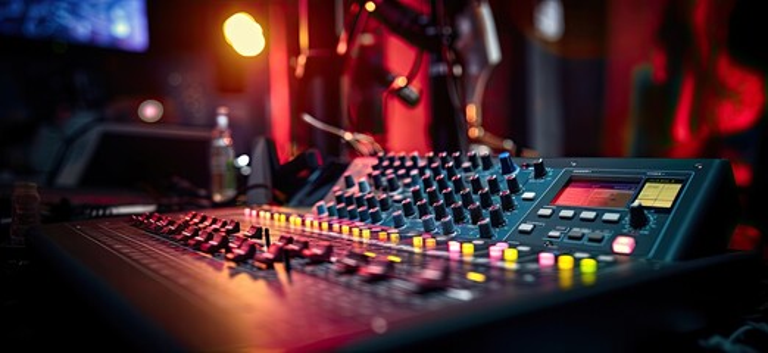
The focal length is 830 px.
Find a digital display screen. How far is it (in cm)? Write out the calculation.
Location: (596, 193)
Edges: (552, 200), (636, 190)
Apparent span = √((636 − 552)² + (200 − 190)²) = 85 px
Real span ≈ 9.4 cm
Depth = focal length × real span / apparent span = 830 × 9.4 / 85 = 91.8 cm
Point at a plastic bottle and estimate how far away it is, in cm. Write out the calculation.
Location: (222, 159)
Edges: (221, 106), (222, 200)
Apparent span = √((222 − 221)² + (200 − 106)²) = 94 px
Real span ≈ 21.3 cm
Depth = focal length × real span / apparent span = 830 × 21.3 / 94 = 188.1 cm
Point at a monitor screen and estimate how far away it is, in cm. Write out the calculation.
Location: (137, 158)
Edges: (64, 163), (208, 152)
Apparent span = √((208 − 64)² + (163 − 152)²) = 144 px
Real span ≈ 33.4 cm
Depth = focal length × real span / apparent span = 830 × 33.4 / 144 = 192.5 cm
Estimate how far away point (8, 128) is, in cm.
264.1
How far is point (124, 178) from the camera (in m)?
1.900
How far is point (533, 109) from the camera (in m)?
2.602
